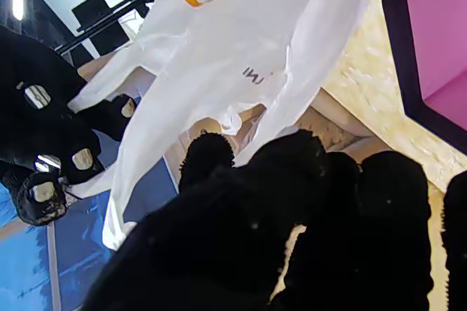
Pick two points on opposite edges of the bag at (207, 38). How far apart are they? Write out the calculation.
Physical size ≈ 10.9 cm
Endpoints: (154, 0), (305, 109)
Apparent size = √((305 - 154)² + (109 - 0)²) = 186 px
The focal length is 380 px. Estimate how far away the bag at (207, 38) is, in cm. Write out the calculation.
Distance = focal length × physical size / apparent size = 380 × 10.9 / 186 = 22.3 cm
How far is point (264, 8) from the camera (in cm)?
22.1
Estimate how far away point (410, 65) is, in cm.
26.5
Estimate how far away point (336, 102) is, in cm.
67.7
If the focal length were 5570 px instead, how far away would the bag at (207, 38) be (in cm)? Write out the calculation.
Distance = focal length × physical size / apparent size = 5570 × 10.9 / 186 = 326.4 cm
